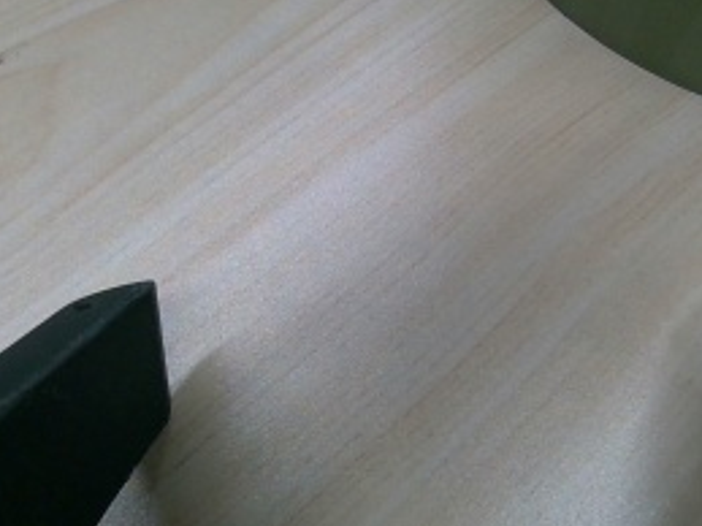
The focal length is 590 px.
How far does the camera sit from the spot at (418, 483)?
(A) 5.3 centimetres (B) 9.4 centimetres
(B) 9.4 centimetres
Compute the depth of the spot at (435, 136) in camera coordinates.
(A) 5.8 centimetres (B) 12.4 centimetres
(B) 12.4 centimetres
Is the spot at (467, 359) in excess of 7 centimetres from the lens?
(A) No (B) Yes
(B) Yes
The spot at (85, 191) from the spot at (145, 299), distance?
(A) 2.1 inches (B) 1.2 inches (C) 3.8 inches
(A) 2.1 inches
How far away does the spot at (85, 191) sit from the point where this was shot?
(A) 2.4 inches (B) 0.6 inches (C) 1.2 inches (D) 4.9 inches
(D) 4.9 inches
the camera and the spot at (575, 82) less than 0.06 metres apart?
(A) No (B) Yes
(A) No
